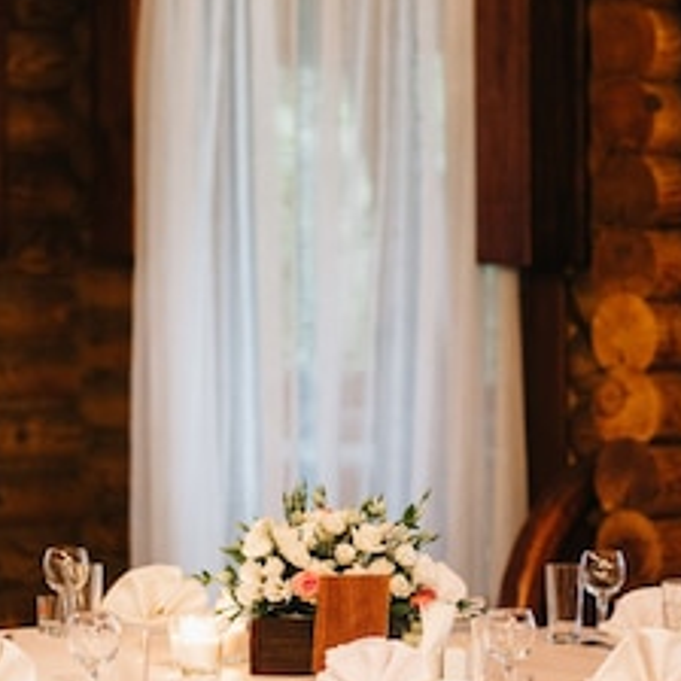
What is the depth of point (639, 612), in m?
5.492
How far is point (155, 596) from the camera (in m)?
5.777
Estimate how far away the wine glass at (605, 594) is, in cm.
544.5
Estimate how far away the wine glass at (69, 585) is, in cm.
537.1
